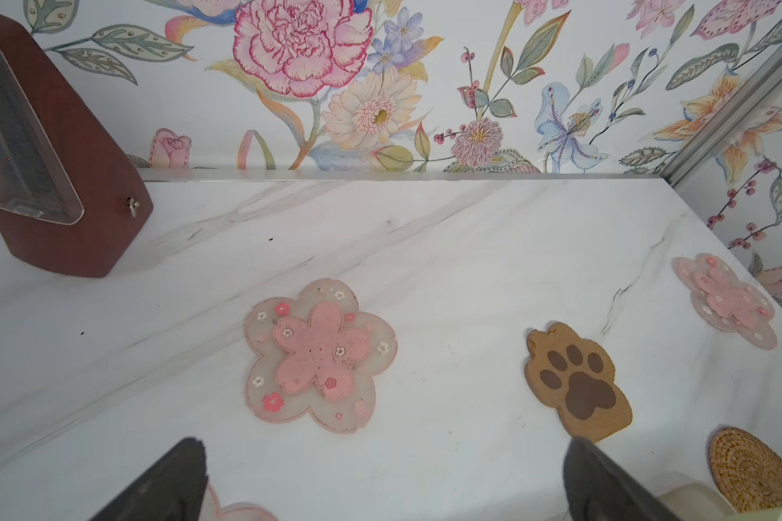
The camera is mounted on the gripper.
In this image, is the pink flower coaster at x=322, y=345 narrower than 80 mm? no
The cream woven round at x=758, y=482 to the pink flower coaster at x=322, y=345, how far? Around 480 mm.
